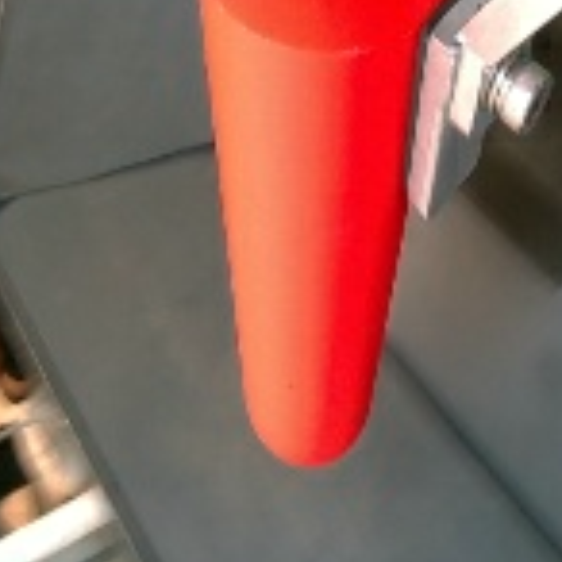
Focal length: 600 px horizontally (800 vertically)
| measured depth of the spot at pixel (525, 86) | 10 centimetres |
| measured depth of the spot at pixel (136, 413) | 48 centimetres |
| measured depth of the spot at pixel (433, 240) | 44 centimetres |
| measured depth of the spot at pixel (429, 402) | 45 centimetres |
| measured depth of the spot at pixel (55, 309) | 53 centimetres |
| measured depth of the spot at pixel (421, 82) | 11 centimetres |
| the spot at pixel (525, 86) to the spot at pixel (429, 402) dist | 37 centimetres |
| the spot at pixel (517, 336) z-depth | 41 centimetres |
